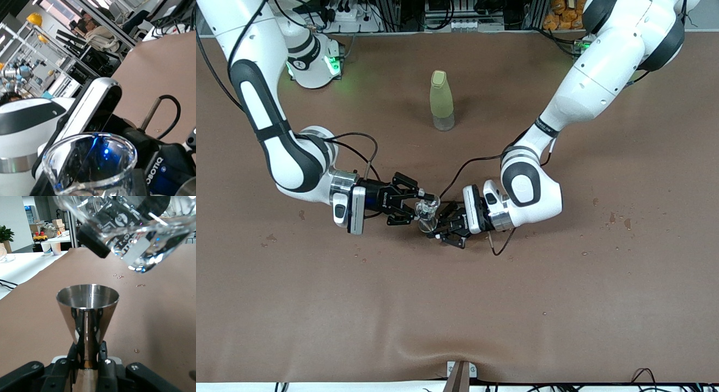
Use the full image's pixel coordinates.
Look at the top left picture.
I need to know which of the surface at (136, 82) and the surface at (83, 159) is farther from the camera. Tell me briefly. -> Probably the surface at (136, 82).
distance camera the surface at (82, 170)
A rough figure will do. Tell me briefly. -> 16 centimeters.
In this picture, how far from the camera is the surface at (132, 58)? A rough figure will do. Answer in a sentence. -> The camera is 127 centimeters from the surface at (132, 58).
